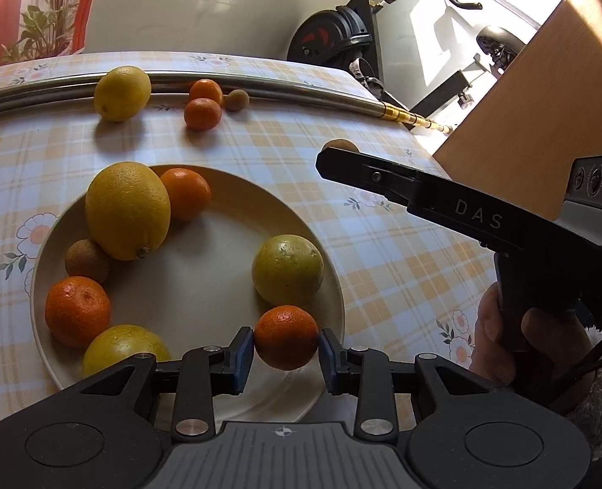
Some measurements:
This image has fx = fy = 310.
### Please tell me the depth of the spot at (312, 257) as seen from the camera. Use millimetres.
197 mm

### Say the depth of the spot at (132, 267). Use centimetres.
18.0 cm

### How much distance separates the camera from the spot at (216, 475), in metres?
0.044 m

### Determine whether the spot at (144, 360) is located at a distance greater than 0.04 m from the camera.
Yep

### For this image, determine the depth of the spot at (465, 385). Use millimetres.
75 mm

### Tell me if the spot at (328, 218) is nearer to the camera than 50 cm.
Yep

